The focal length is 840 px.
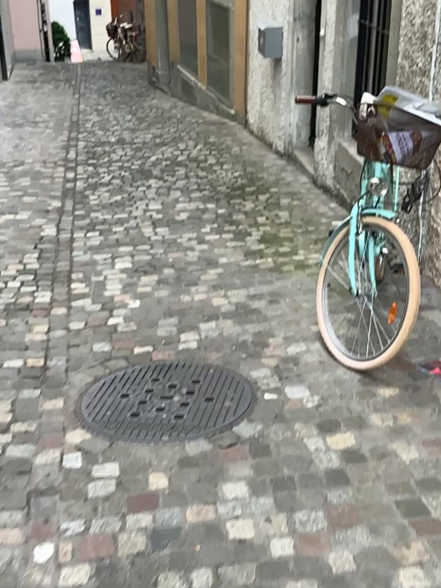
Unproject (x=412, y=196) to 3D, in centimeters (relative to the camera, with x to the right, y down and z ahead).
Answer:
(107, -55, 466)

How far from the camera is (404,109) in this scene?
3318 mm

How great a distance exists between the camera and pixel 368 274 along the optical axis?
429cm

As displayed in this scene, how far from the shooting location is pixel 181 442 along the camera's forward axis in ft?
9.91

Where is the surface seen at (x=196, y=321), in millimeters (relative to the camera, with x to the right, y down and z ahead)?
(-114, 131, 4059)

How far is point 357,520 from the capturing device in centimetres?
250

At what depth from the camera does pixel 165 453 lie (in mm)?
2944

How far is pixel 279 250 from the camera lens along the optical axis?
4.87 m

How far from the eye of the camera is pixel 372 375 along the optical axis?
3.39 m

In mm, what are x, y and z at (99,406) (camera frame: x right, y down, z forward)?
(-480, 448, 3313)

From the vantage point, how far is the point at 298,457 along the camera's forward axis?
2.86 metres

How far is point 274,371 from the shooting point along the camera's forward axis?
3511 mm
